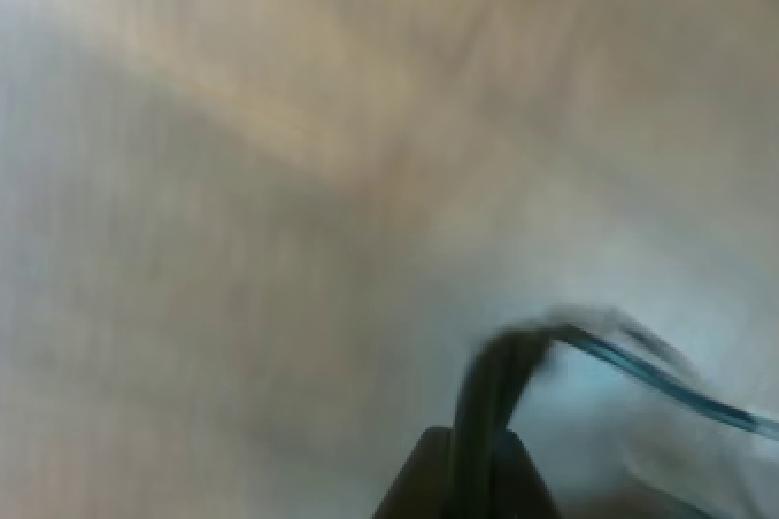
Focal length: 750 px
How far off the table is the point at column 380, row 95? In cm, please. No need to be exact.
Around 0 centimetres
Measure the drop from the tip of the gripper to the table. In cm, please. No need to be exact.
Around 14 centimetres
